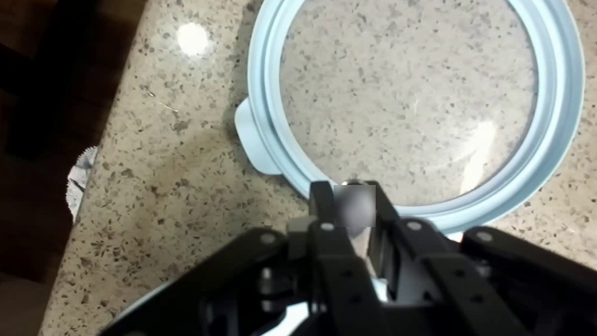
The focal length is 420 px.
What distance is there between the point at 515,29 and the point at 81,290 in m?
0.30

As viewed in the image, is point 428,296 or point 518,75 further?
point 518,75

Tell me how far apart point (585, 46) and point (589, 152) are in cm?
6.4

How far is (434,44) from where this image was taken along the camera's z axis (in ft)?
0.85

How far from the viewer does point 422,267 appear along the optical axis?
0.11 m

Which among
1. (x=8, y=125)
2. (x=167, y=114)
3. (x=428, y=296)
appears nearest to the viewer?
(x=428, y=296)

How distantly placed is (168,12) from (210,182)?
0.11m

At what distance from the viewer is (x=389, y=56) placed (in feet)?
0.84

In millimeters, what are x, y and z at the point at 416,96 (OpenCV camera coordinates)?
(70, -42, 256)

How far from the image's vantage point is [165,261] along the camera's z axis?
0.24 m

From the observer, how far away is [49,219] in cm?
106.1

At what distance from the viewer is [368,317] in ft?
0.28

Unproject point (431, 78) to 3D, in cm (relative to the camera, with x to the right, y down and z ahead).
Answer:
(7.9, -5.3, 25.8)

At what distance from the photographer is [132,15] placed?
3.695ft

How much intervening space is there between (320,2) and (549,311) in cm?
20.6

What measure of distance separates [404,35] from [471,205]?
0.354 feet

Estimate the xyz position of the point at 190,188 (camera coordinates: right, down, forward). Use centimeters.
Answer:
(-6.3, 1.2, 24.4)

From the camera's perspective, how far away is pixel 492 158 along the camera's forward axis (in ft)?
0.84

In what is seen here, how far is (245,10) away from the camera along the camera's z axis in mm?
255

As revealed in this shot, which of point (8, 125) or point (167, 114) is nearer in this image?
point (167, 114)

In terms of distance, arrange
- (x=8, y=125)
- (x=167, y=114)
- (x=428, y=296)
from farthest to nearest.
1. (x=8, y=125)
2. (x=167, y=114)
3. (x=428, y=296)

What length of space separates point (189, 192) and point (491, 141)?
181 millimetres

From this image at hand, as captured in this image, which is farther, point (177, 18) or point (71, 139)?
point (71, 139)
